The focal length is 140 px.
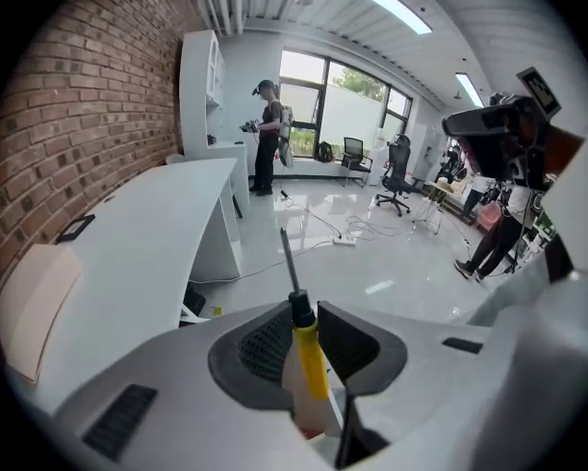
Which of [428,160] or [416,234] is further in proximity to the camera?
[428,160]

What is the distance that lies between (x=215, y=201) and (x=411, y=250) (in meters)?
1.925

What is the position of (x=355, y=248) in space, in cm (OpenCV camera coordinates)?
(61.8, 13.0, 137.8)

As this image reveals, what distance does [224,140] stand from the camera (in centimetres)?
202.8

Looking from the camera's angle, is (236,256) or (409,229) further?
(409,229)

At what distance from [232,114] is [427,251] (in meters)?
3.482

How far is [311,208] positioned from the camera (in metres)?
1.953

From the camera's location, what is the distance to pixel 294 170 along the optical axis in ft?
9.313

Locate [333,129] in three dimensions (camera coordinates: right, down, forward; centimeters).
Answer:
(84.9, -234.5, 267.7)

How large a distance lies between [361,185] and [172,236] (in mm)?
3685

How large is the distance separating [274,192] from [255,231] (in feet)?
3.529

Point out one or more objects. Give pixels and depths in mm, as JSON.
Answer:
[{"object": "screwdriver", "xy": [306, 349], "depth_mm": 99}]

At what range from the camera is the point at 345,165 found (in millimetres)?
2819

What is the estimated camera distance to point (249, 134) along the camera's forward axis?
6.937ft

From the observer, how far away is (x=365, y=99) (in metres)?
2.308

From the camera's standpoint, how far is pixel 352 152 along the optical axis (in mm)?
2773

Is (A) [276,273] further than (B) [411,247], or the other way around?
(B) [411,247]

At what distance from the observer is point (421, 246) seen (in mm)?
1491
